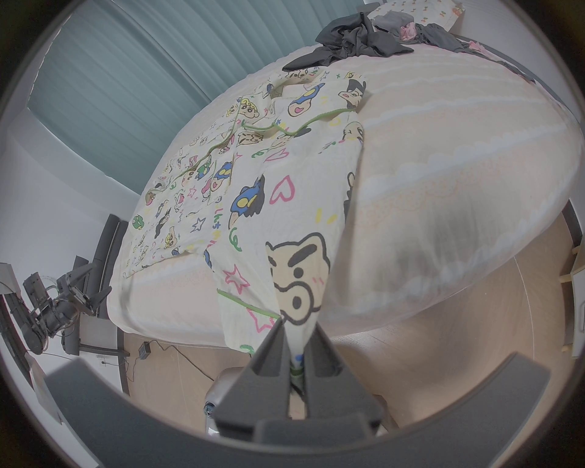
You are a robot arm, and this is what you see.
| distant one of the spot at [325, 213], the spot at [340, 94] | the spot at [340, 94] |
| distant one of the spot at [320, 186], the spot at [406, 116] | the spot at [406, 116] |
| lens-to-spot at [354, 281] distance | 95 mm |
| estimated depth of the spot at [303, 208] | 88 mm |
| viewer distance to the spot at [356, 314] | 97 mm |
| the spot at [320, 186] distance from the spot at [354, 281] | 64 mm |
